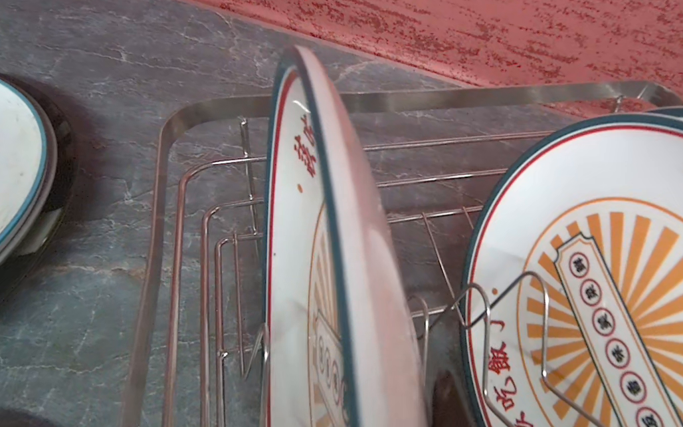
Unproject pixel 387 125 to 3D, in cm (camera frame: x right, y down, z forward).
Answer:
(4.1, -7.3, 38.1)

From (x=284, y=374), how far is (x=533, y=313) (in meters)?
0.126

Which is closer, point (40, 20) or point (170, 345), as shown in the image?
point (170, 345)

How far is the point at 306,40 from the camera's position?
432 millimetres

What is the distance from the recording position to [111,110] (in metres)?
0.366

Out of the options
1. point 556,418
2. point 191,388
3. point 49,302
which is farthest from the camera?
point 49,302

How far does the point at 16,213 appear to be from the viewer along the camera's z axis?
262mm

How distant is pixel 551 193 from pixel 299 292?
5.15 inches

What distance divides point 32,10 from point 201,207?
10.35 inches

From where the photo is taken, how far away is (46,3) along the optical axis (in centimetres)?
42.9

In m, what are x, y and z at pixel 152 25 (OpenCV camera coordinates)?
(-0.172, -0.165, 0.427)

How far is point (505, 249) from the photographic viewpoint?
0.242 meters

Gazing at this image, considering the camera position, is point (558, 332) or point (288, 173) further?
point (558, 332)

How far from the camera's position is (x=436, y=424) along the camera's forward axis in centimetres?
8.0

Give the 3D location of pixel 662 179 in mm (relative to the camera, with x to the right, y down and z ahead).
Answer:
(132, -12, 167)

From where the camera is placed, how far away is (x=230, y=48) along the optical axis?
418mm

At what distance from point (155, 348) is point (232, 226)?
0.262 feet

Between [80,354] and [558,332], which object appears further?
[80,354]

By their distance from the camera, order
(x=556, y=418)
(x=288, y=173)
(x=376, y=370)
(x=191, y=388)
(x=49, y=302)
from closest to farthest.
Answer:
(x=376, y=370), (x=288, y=173), (x=556, y=418), (x=191, y=388), (x=49, y=302)

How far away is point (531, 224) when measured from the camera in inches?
9.04

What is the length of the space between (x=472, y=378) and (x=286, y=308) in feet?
0.367

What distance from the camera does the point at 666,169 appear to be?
165 millimetres

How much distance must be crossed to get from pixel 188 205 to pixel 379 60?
8.55 inches
